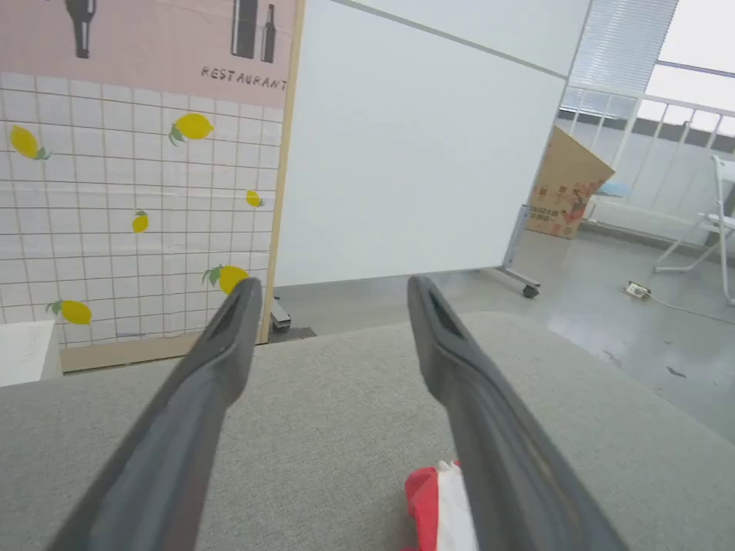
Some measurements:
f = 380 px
Give me the range from the camera to the folding chair at pixel [733, 222]. Use cm. Leave out the unit.
=> 227.5
Give me the range from the camera to the cardboard box at pixel [565, 184]. Use cm. Leave out the unit.
=> 275.2
Give me the range from the camera to the surface at [112, 341]. Use cm. Leave out the unit.
=> 76.0
Give me the range from the camera to the surface at [724, 286]. Use cm. Leave out the unit.
=> 228.3
Give me the range from the camera to the surface at [246, 428]. Use cm. Leave out the unit.
=> 30.9
Give me the range from the camera to the surface at [31, 189]. Use cm. Leave out the unit.
=> 56.3
